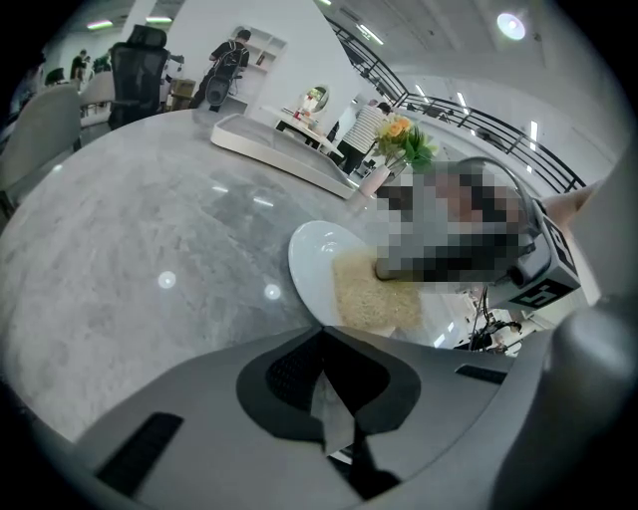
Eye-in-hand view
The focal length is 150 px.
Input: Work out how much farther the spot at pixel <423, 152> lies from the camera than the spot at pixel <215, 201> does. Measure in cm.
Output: The gap is 23.1cm.
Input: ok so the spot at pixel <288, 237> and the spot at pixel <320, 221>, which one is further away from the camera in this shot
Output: The spot at pixel <320, 221> is the farther one.
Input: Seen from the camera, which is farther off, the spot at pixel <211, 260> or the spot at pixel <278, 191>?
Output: The more distant is the spot at pixel <278, 191>.
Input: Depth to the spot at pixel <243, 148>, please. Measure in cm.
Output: About 20.0cm.
